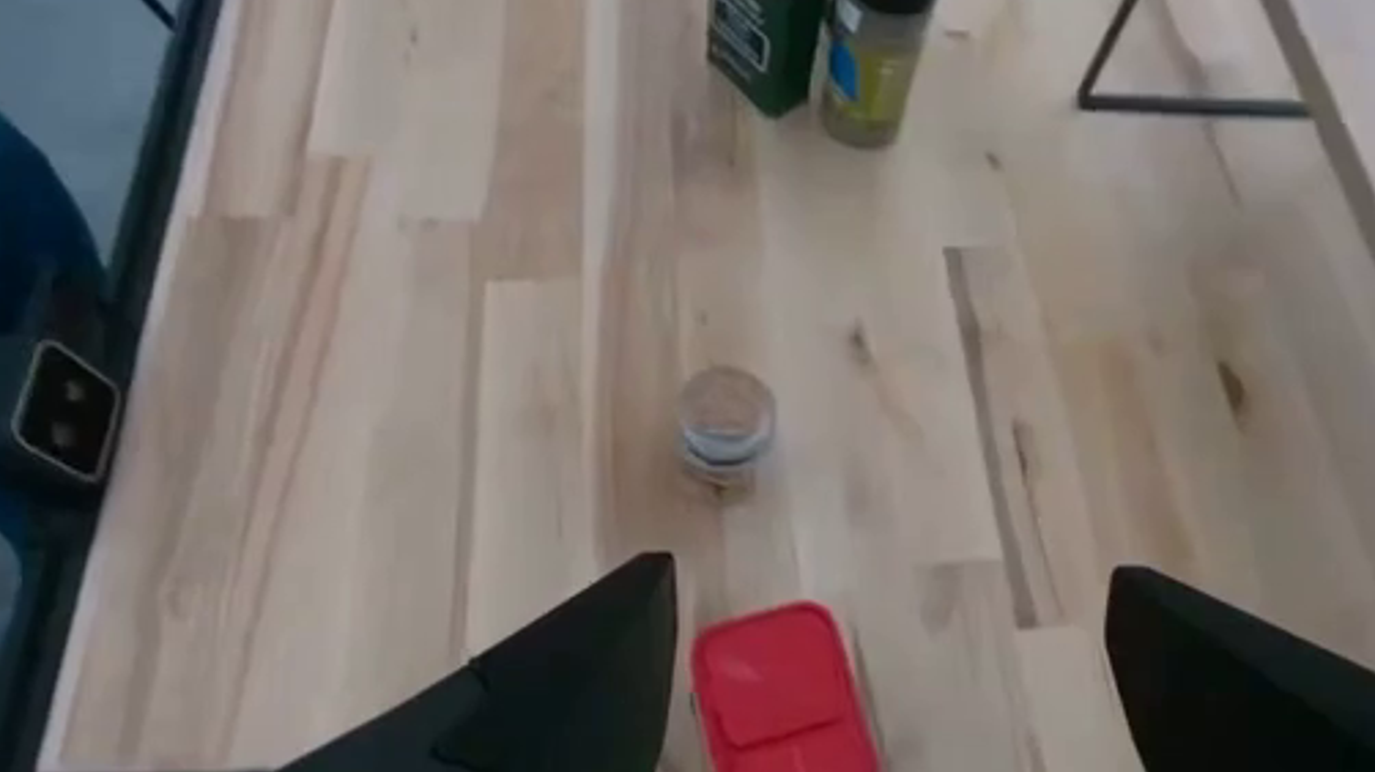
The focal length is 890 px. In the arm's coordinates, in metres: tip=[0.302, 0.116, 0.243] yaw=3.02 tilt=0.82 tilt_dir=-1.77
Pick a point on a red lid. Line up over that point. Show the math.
Red lid: at (776, 699)
Spot straight below the gripper: (799, 761)
Error right in the image ≈ -0.007 m
Error up in the image ≈ 0.018 m
Image right, in the arm's axes = (cos(yaw), sin(yaw)) = (cos(3.02), sin(3.02)) = (-0.993, 0.121)
Image up, in the arm's axes = (-sin(yaw), cos(yaw)) = (-0.121, -0.993)
Move = error right * image right + error up * image up = -0.007 * (-0.993, 0.121) + 0.018 * (-0.121, -0.993) = (0.005, -0.019) m
Goal = tip + move = (0.302, 0.116) + (0.005, -0.019) = (0.307, 0.097) m
Distance to move = sqrt(0.005^2 + (-0.019)^2) = 0.01965 m
Lined up before the move (within 0.02 m)? 0.01965 < 0.02, so yes
